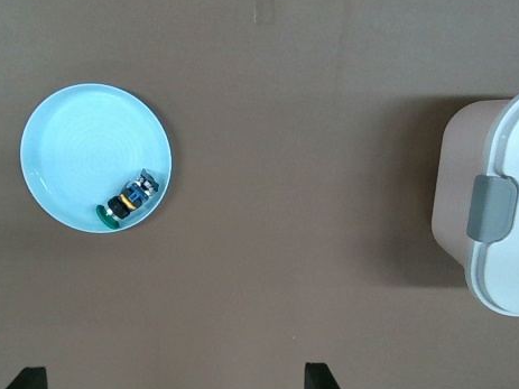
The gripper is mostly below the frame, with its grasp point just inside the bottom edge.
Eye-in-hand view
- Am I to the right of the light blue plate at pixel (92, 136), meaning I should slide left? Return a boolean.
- True
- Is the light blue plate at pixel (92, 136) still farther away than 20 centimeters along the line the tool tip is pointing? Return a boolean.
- True
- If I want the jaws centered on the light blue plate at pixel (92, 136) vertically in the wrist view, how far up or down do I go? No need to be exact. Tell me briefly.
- You need 12 centimeters up.
